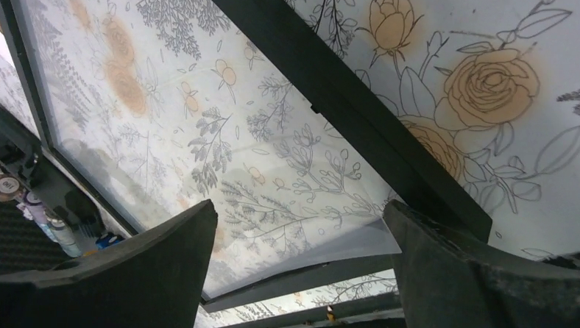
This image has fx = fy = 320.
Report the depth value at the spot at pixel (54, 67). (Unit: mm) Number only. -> 307
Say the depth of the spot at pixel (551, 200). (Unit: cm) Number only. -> 10.9
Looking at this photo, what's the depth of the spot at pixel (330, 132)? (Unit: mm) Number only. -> 152
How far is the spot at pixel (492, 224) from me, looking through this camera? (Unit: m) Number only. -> 0.129
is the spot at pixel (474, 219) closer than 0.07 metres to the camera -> no
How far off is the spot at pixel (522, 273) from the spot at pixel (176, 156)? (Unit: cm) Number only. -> 24.8
